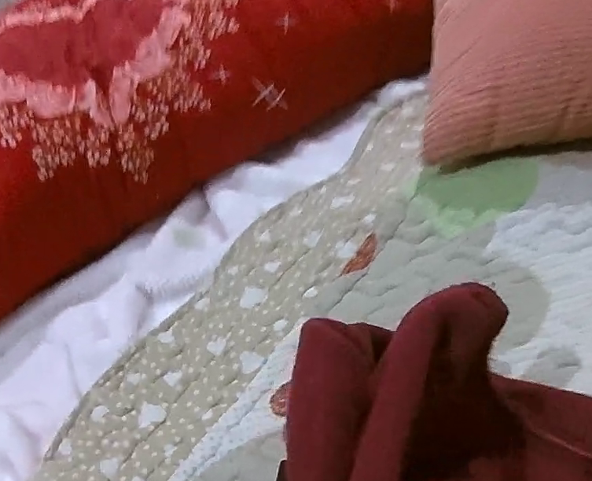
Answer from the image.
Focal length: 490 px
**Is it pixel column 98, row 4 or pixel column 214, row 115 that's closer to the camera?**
pixel column 214, row 115

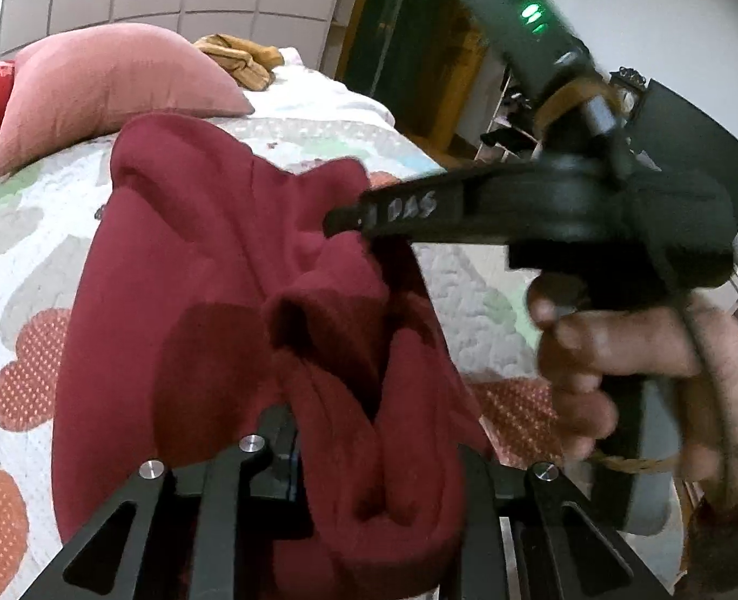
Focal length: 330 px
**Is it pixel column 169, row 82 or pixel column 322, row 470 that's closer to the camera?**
pixel column 322, row 470

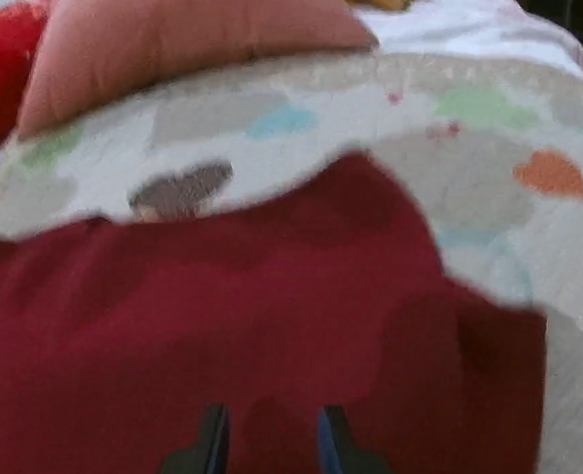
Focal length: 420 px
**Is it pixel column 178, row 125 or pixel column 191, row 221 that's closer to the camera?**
pixel column 191, row 221

